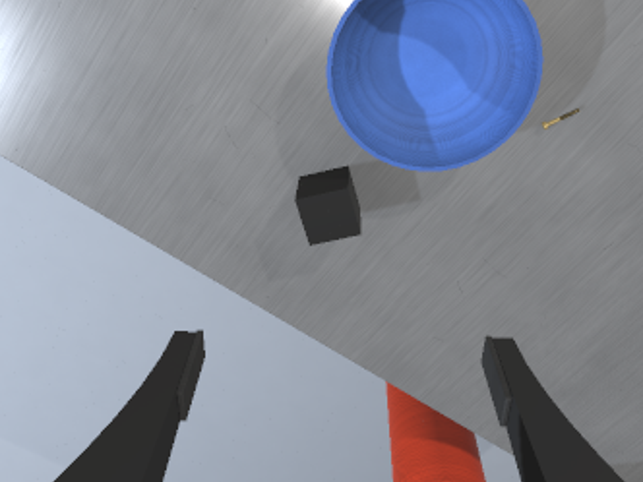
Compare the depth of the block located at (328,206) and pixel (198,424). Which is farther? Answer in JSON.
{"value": "pixel (198,424)"}
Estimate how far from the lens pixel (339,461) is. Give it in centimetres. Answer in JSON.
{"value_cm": 147.0}
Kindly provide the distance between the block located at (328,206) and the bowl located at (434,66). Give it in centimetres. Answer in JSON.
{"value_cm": 11.6}
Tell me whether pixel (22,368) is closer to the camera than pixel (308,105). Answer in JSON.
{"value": false}
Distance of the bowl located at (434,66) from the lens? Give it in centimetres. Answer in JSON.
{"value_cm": 36.9}
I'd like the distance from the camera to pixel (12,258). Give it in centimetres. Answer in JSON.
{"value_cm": 121.1}
